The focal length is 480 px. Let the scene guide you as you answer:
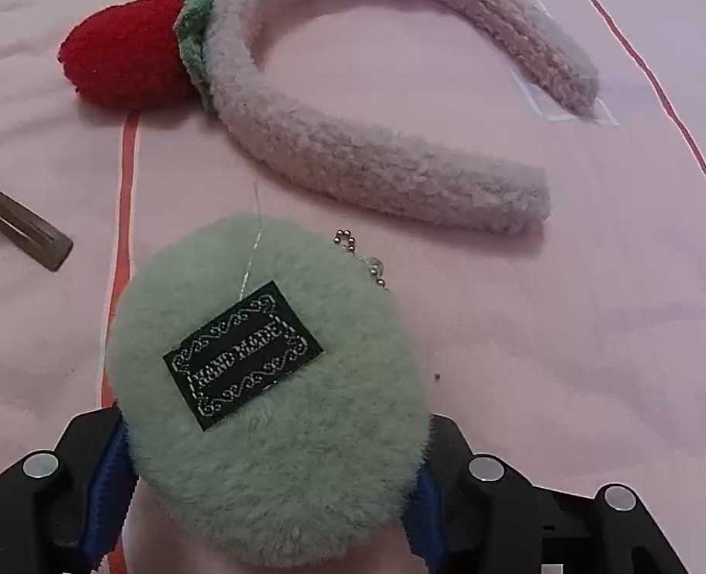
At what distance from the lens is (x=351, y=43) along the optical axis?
0.624ft

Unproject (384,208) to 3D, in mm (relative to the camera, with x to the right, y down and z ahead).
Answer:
(10, -24, 148)

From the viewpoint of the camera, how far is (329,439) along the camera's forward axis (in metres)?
0.087

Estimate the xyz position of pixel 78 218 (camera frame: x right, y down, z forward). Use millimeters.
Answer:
(-100, -25, 153)

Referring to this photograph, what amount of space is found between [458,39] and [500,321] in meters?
0.133

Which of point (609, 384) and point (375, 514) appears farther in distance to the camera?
point (609, 384)

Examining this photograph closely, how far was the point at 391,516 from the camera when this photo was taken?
0.283 ft

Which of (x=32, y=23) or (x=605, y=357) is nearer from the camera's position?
(x=605, y=357)

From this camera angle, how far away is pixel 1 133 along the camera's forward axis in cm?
17.0

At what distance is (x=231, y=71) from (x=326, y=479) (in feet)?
0.417

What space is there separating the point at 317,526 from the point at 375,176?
96 mm

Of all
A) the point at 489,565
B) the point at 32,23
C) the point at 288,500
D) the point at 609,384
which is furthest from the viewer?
the point at 32,23

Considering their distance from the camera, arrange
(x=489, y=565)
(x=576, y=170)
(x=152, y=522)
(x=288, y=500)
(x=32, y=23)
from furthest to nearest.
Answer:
1. (x=32, y=23)
2. (x=576, y=170)
3. (x=152, y=522)
4. (x=288, y=500)
5. (x=489, y=565)

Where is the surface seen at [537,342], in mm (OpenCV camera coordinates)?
(57, 17, 139)

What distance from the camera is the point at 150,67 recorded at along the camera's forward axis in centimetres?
15.4

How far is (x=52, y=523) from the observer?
6.2 centimetres

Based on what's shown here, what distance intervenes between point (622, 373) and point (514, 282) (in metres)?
0.048

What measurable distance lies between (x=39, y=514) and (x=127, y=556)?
61mm

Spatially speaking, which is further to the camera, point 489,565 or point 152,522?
point 152,522

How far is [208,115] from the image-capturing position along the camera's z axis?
0.556ft

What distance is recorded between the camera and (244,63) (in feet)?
0.475

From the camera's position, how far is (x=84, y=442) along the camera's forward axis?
82 millimetres

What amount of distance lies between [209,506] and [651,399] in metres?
0.137
